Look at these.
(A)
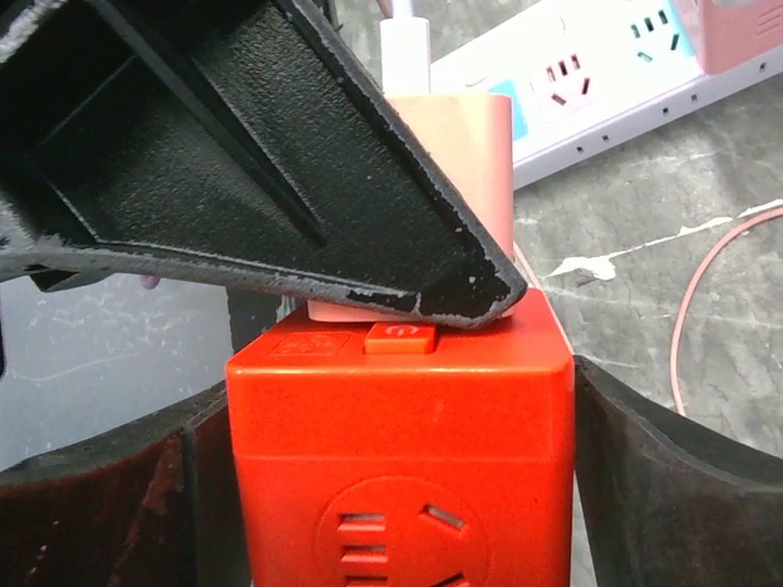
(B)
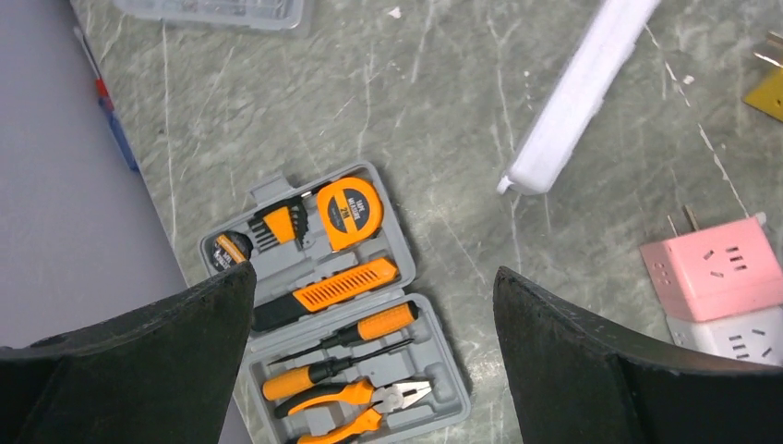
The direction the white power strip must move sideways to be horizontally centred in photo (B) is left.
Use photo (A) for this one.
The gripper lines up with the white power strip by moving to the right.
